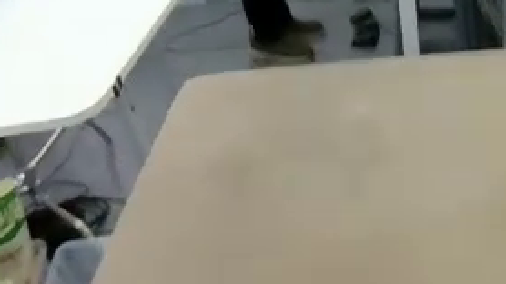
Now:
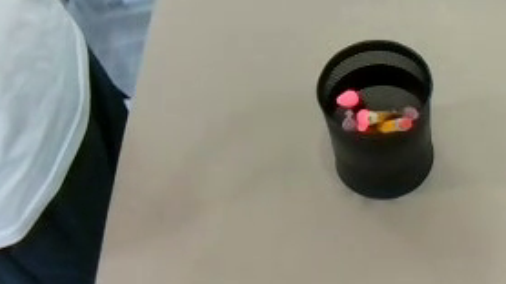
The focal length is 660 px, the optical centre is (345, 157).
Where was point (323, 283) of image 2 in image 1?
out of view
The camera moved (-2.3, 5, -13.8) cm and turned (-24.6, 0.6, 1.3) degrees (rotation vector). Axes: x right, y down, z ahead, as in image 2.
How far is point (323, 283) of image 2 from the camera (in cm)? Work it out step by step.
Match in image 1: out of view, so can't triangulate
Depth ≈ 50.1 cm
